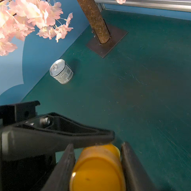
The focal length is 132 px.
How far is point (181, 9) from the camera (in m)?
0.41
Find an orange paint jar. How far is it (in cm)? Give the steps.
Position in the image: (98, 173)
Opposite edges: (71, 173), (123, 173)
Apparent size = 123 - 71 = 52 px
Real size ~ 2.8 cm
Distance from the camera = focal length * real size / apparent size = 132 * 2.8 / 52 = 7.1 cm
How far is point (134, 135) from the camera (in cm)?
33.3
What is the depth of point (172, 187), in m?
0.26
